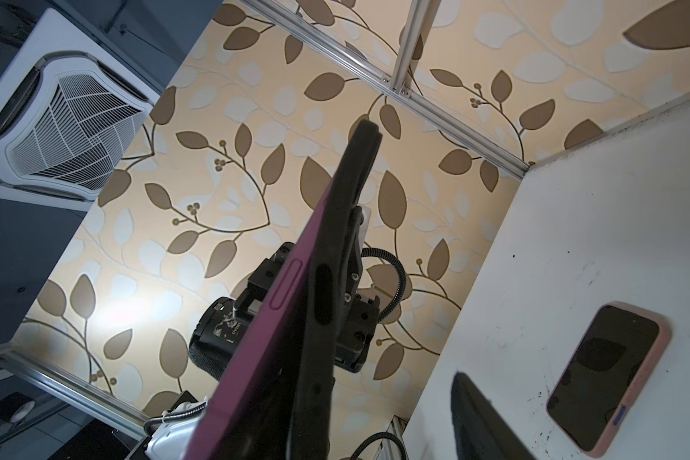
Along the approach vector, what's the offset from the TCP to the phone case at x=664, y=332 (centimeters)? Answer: 13.5 centimeters.
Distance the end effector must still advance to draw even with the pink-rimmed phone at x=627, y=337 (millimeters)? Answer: 152 millimeters.
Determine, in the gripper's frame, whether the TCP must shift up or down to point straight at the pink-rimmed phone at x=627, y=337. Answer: Down.
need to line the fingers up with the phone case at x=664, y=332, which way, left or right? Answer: Right.
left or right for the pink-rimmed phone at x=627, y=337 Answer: Right.
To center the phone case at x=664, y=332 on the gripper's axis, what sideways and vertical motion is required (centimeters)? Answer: 29.5 centimeters right / 11.5 centimeters down.
